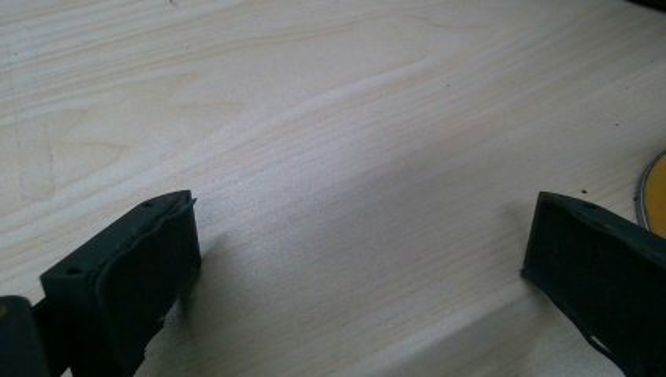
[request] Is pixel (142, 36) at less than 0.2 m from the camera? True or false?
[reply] True.
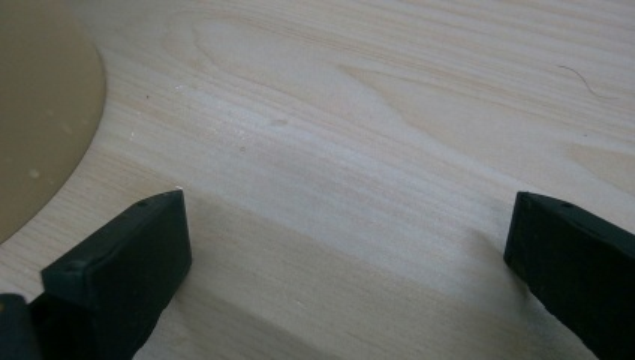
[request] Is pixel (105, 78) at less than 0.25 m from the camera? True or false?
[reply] True.
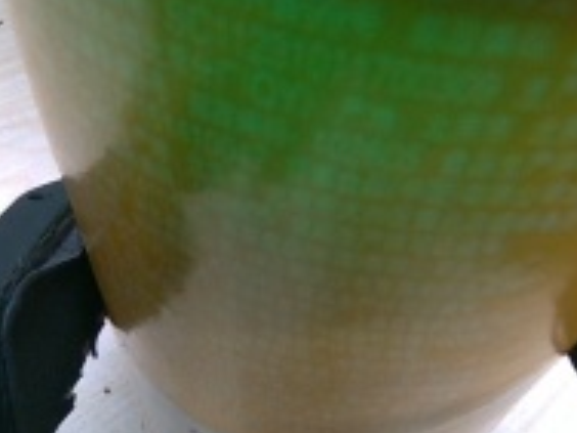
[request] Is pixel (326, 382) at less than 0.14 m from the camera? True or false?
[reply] True.
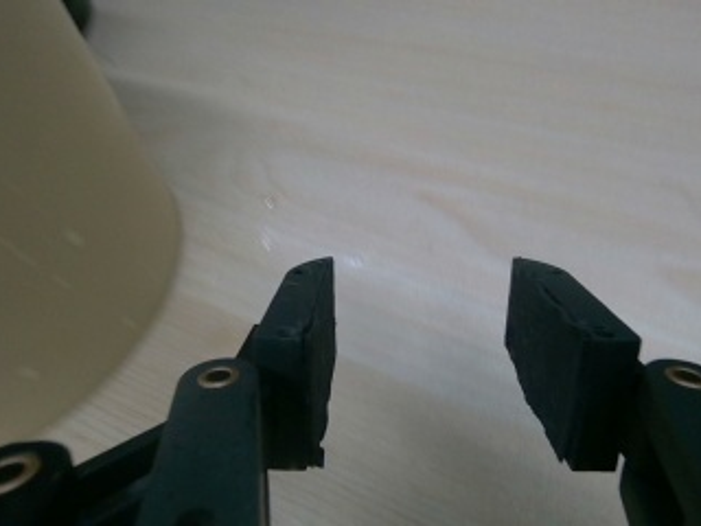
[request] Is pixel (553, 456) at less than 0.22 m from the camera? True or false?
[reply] True.
